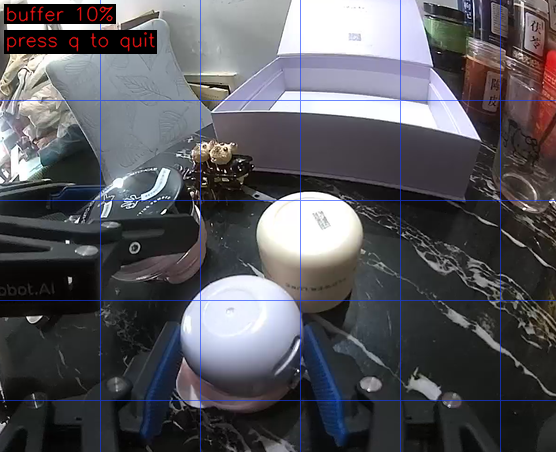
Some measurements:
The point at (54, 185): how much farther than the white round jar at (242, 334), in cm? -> 4.3 centimetres
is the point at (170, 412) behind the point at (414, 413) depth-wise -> Yes
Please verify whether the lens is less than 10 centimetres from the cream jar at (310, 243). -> No
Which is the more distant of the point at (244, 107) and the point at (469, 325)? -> The point at (244, 107)
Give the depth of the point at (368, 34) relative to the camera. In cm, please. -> 34.7 centimetres
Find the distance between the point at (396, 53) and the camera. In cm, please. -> 33.0 centimetres
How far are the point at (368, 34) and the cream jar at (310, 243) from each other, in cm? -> 38.7 centimetres
